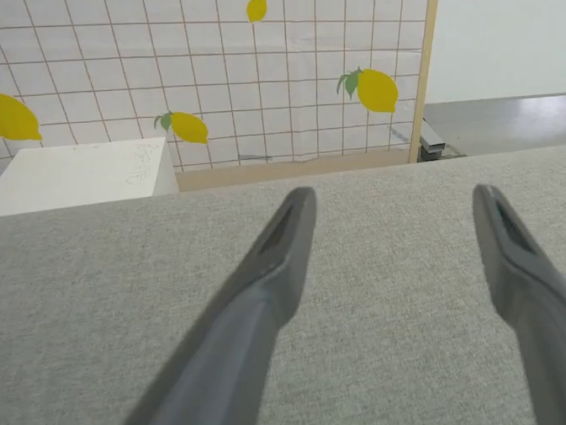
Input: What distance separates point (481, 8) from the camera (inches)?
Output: 32.9 in
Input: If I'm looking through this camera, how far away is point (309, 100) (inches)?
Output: 29.6 in
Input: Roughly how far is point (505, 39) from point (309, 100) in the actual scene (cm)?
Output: 55.0 cm
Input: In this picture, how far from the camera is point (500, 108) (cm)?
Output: 112.1 cm
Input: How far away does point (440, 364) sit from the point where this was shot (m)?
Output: 0.153 m
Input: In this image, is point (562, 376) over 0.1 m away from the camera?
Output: No
